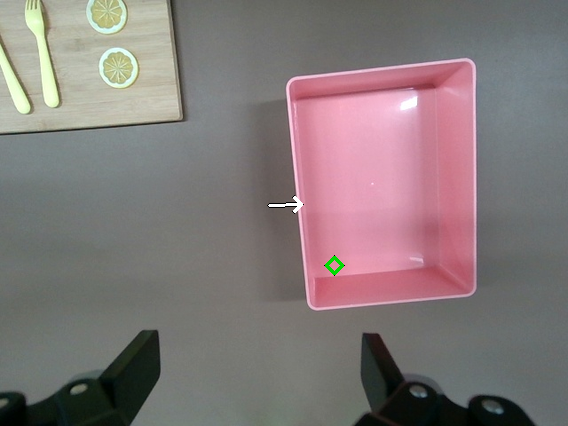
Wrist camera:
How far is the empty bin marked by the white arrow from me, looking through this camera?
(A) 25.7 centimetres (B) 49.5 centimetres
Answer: B
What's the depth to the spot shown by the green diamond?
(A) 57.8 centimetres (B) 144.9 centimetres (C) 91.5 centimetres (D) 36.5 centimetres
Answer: A
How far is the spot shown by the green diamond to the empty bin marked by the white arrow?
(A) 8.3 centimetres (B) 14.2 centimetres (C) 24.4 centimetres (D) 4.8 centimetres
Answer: B
